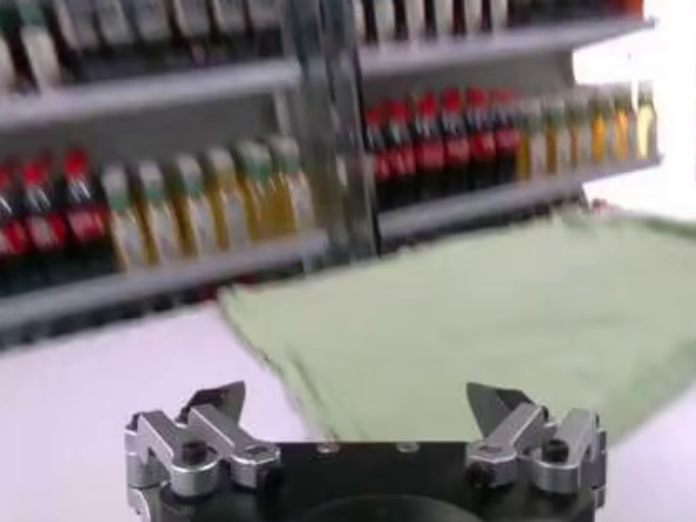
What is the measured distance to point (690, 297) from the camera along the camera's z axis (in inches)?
17.97

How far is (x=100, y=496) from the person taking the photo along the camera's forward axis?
0.316 meters

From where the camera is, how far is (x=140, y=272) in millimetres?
846

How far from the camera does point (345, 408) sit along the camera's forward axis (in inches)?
14.55

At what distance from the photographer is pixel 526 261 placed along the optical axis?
1.799 ft

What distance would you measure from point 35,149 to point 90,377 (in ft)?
2.275

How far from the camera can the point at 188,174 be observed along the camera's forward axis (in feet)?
2.843

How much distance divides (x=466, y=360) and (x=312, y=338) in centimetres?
12.8

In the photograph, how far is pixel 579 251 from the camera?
560mm

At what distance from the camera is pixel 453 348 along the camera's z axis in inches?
16.63

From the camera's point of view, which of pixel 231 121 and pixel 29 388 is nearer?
pixel 29 388

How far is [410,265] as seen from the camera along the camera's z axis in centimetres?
56.7

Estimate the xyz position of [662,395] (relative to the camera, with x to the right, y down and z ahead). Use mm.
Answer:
(198, 85, 352)

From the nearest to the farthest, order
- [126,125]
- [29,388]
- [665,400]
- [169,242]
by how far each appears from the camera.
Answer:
1. [665,400]
2. [29,388]
3. [169,242]
4. [126,125]

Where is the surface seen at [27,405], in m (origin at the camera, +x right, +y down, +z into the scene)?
(-0.248, 0.111, 0.408)

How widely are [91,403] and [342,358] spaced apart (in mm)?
192

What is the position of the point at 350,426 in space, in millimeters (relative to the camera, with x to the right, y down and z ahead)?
(1, 107, 353)

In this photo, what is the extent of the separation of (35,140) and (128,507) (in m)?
0.863

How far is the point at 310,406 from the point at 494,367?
0.134 m

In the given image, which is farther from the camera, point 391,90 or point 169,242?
point 391,90

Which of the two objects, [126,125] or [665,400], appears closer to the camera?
[665,400]

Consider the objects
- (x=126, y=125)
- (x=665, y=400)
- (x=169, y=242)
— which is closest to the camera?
(x=665, y=400)

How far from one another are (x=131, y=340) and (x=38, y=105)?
481mm
